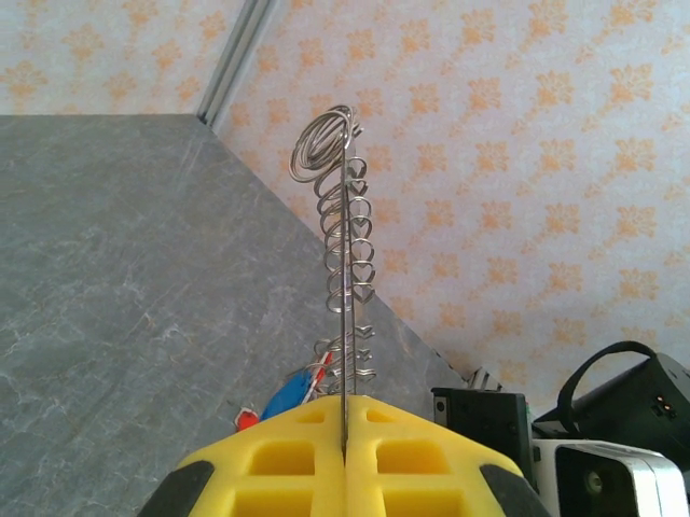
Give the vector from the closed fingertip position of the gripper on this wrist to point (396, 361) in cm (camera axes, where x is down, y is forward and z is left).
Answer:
(12.1, 55.4, -8.5)

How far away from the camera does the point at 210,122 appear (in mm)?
869

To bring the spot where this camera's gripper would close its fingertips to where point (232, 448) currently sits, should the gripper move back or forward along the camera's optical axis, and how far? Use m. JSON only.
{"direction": "back", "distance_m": 0.025}

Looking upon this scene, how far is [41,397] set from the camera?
0.352 meters

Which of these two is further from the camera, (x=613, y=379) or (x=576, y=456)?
(x=613, y=379)

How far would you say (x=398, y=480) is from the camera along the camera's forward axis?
0.060 m

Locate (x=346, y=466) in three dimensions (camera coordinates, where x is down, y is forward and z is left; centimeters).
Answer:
(3.1, 6.3, -0.1)

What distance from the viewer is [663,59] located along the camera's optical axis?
1.758ft

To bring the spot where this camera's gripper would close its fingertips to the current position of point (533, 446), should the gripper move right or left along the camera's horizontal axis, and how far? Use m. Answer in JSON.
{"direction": "right", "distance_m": 0.098}

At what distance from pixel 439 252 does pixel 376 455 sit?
698 millimetres

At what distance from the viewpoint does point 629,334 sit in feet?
2.108

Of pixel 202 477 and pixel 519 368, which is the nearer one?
pixel 202 477

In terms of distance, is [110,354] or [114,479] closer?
[114,479]

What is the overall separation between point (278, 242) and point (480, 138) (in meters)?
0.359

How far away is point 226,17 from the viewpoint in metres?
0.740

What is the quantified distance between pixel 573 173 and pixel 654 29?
7.64 inches

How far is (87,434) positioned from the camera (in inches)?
13.87

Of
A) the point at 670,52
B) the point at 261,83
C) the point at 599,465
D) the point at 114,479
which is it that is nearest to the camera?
the point at 599,465

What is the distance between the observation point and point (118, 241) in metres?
0.508

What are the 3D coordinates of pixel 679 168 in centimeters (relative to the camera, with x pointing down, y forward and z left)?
(-12.1, 55.8, -45.2)

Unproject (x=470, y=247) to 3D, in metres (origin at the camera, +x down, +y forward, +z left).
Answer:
(-0.021, 0.717, -0.221)

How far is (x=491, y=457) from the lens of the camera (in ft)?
0.214

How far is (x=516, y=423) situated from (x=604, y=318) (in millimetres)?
547

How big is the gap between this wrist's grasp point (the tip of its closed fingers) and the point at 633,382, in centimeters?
22.9

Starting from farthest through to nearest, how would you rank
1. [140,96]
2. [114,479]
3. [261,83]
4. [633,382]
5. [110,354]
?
[261,83], [140,96], [110,354], [114,479], [633,382]

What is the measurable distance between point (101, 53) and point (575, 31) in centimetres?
66.5

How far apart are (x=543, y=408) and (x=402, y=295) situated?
12.34 inches
